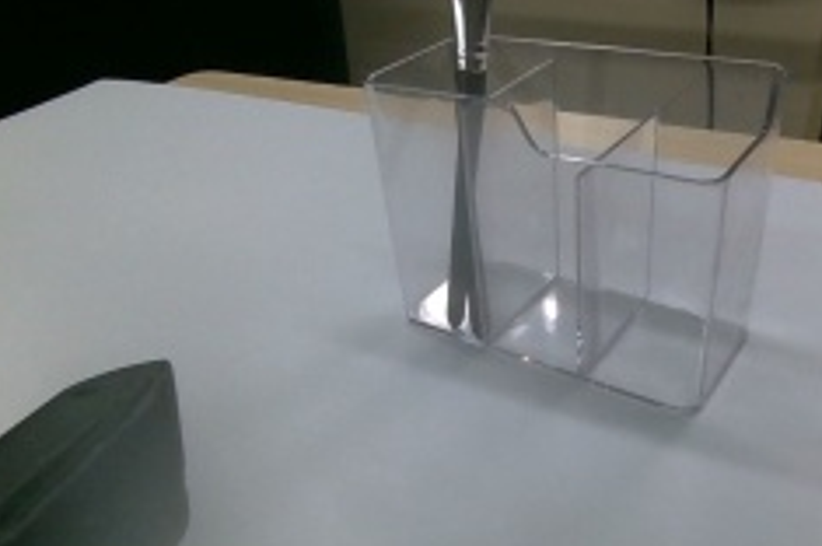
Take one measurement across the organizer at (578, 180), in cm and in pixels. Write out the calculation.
True span ≈ 11.4 cm
Edges: (538, 363), (580, 48)
Apparent span = √((580 - 538)² + (363 - 48)²) = 318 px
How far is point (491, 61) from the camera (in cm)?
28.7
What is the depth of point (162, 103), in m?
0.58
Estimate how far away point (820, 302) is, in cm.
30.2
